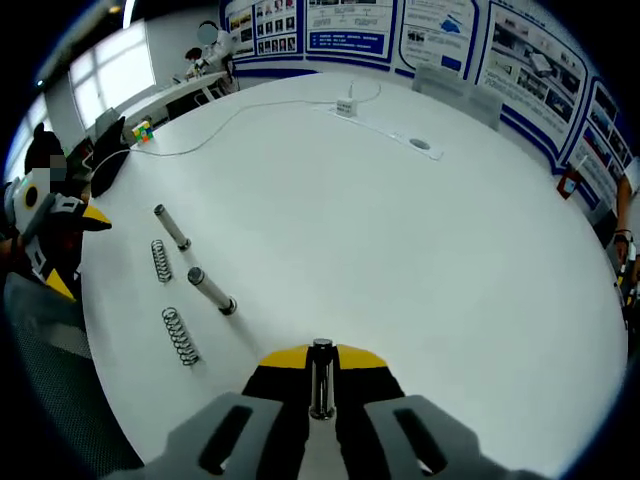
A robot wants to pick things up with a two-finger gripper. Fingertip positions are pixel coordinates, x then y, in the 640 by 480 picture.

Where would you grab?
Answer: [[213, 316], [215, 273]]

